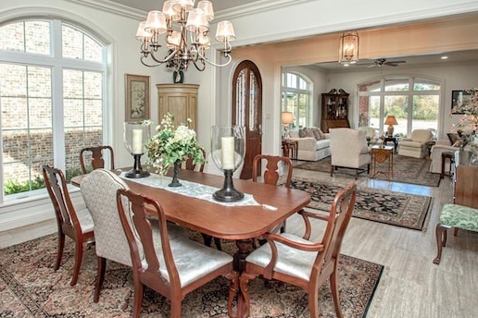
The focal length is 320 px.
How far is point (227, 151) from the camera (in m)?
2.195
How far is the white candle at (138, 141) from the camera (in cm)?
298.6
